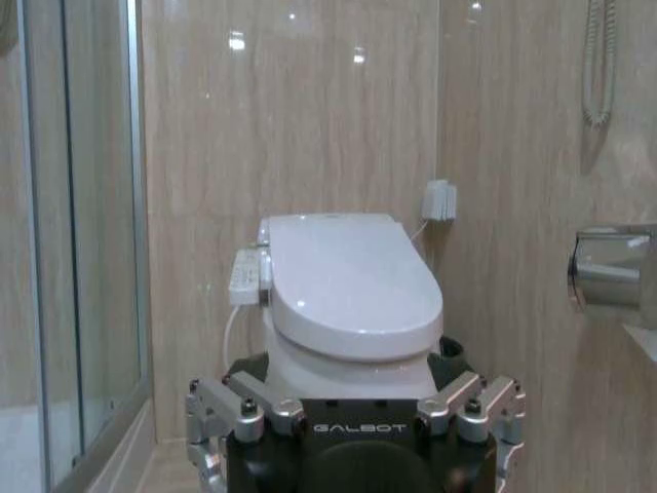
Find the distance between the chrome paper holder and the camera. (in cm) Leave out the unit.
56.9

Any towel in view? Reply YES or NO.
NO.

